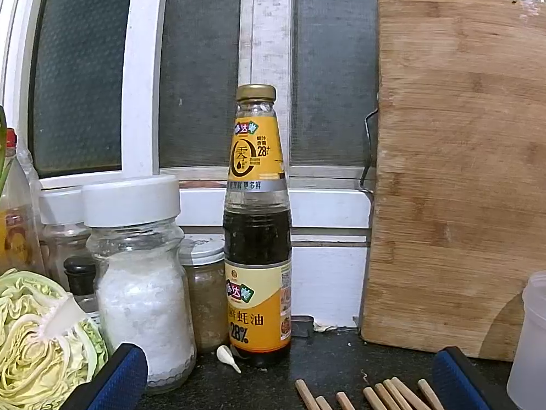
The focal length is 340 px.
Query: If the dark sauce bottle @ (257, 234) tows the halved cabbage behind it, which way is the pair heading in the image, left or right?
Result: Right
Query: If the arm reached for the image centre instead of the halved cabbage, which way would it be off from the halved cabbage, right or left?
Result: Right
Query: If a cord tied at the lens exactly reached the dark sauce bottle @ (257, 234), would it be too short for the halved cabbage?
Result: No
